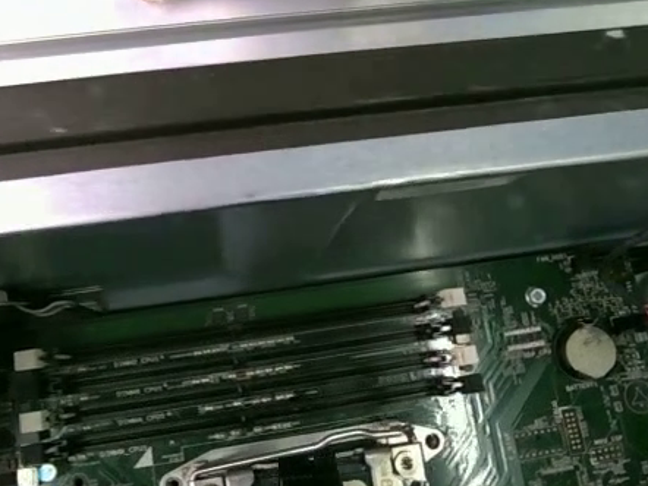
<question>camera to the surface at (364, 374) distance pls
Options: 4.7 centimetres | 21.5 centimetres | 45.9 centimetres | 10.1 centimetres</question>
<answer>21.5 centimetres</answer>
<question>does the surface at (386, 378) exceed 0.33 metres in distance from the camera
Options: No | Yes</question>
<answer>No</answer>
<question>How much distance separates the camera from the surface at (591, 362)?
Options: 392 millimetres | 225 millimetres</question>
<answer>225 millimetres</answer>
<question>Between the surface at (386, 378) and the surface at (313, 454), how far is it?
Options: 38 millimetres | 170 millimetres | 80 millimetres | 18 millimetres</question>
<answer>38 millimetres</answer>
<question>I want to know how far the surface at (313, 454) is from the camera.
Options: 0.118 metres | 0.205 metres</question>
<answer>0.205 metres</answer>
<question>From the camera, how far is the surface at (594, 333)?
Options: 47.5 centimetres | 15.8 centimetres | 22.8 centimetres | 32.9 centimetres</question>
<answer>22.8 centimetres</answer>
